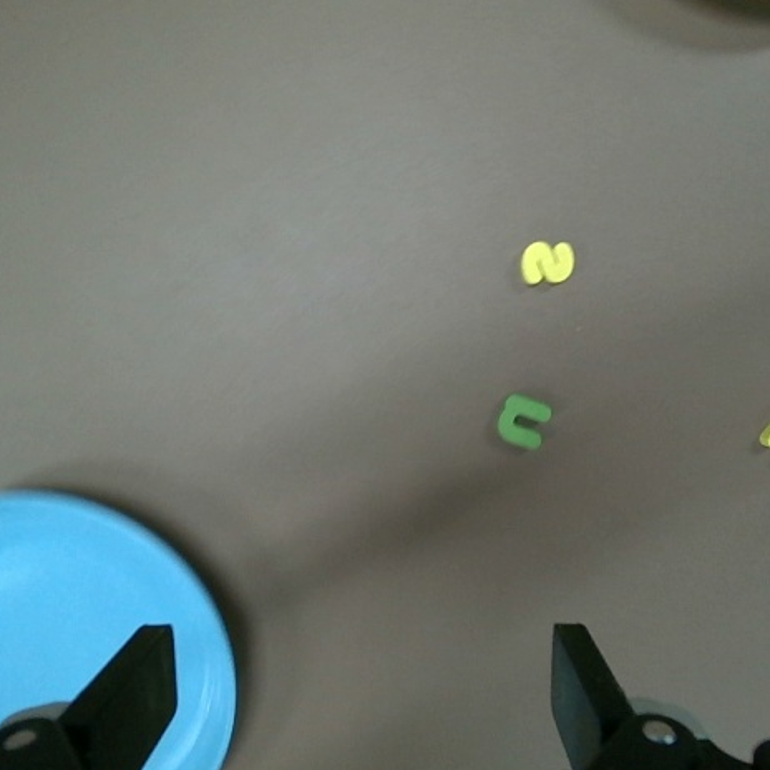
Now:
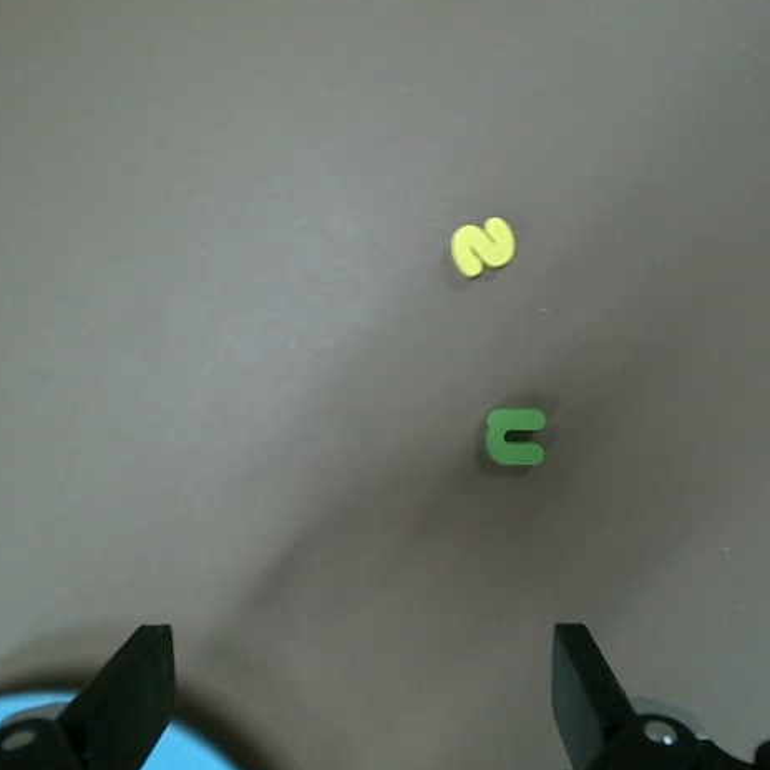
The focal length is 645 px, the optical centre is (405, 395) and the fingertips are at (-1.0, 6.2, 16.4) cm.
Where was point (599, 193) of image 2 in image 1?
[652, 251]
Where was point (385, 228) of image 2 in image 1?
[475, 222]
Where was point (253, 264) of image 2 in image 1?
[359, 216]
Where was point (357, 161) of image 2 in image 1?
[469, 162]
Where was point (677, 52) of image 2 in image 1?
[749, 160]
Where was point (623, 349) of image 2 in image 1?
[629, 380]
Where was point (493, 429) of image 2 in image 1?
[507, 410]
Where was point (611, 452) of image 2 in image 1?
[593, 458]
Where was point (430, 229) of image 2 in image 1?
[510, 235]
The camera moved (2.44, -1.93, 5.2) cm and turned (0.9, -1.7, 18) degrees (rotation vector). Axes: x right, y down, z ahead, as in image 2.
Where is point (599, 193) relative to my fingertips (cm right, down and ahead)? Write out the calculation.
In image 1: (652, 251)
Lens distortion: small
With the camera's turn undone = (652, 251) rotated by (-0.9, 1.7, -18) degrees = (617, 187)
Disparity in x = 617 - 599 = 18 px
Pixels from centre = 617 - 405 = 212 px
Depth = (focal length × move right - pixels from centre × move ahead) / disparity = (645 × 2.44 - 212 × 5.2) / 18 = (1573.8 - 1102.4) / 18 = 471.4 / 18 = 26.2 cm
Right of the camera = (x - centre x) × depth / focal length = (599 - 405) × 26.2 / 645 = 7.9 cm
Down from the camera = (y - centre y) × depth / focal length = (193 - 395) × 26.2 / 645 = -8.2 cm
From the fingertips = (right, down, depth) - fingertips = (7.9, -8.2, 26.2) - (-1.0, 6.2, 16.4) = (8.9, -14.4, 9.8) cm
If I closed now, would that point be between the fingertips? no
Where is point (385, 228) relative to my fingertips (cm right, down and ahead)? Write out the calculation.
In image 1: (475, 222)
Lens distortion: small
With the camera's turn undone = (475, 222) rotated by (-0.9, 1.7, -18) degrees = (438, 216)
Disparity in x = 438 - 385 = 53 px
Pixels from centre = 438 - 405 = 33 px
Depth = (focal length × move right - pixels from centre × move ahead) / disparity = (645 × 2.44 - 33 × 5.2) / 53 = (1573.8 - 171.6) / 53 = 1402.2 / 53 = 26.5 cm
Right of the camera = (x - centre x) × depth / focal length = (385 - 405) × 26.5 / 645 = -0.8 cm
Down from the camera = (y - centre y) × depth / focal length = (228 - 395) × 26.5 / 645 = -6.9 cm
From the fingertips = (right, down, depth) - fingertips = (-0.8, -6.9, 26.5) - (-1.0, 6.2, 16.4) = (0.2, -13.1, 10.1) cm
If I closed now, would that point be between the fingertips? no
